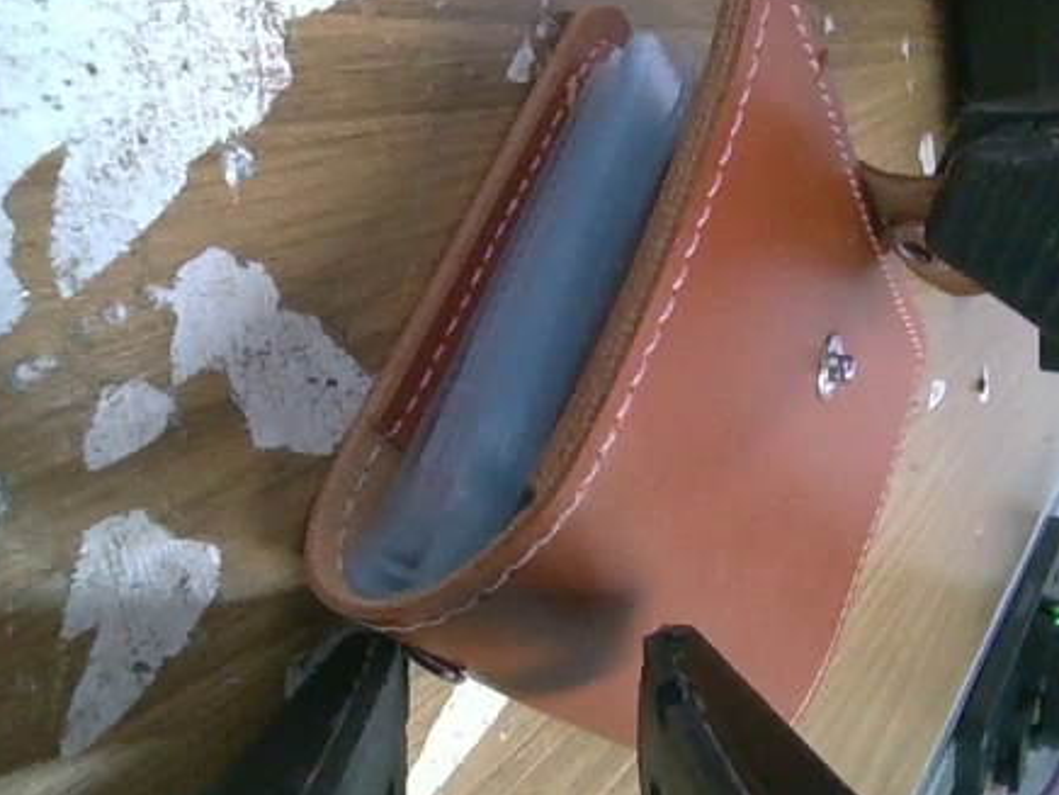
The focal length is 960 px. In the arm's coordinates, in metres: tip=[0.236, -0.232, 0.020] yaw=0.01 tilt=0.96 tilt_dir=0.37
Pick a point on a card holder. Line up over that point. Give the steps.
Card holder: pixel (708, 482)
Going straight down, the gripper lands at: (521, 687)
Error right in the picture: about 0.020 m
Error up in the picture: about 0.018 m
Picture right, in the arm's axes = (cos(yaw), sin(yaw)) = (cos(0.01), sin(0.01)) = (1.000, 0.010)
Picture up, in the arm's axes = (-sin(yaw), cos(yaw)) = (-0.010, 1.000)
Move = error right * picture right + error up * picture up = 0.020 * (1.000, 0.010) + 0.018 * (-0.010, 1.000) = (0.020, 0.018) m
New position = tip + move = (0.236, -0.232) + (0.020, 0.018) = (0.256, -0.214) m
Distance to move = sqrt(0.020^2 + 0.018^2) = 0.027 m
Lined up already (within 0.02 m)? 0.027 >= 0.02, so no
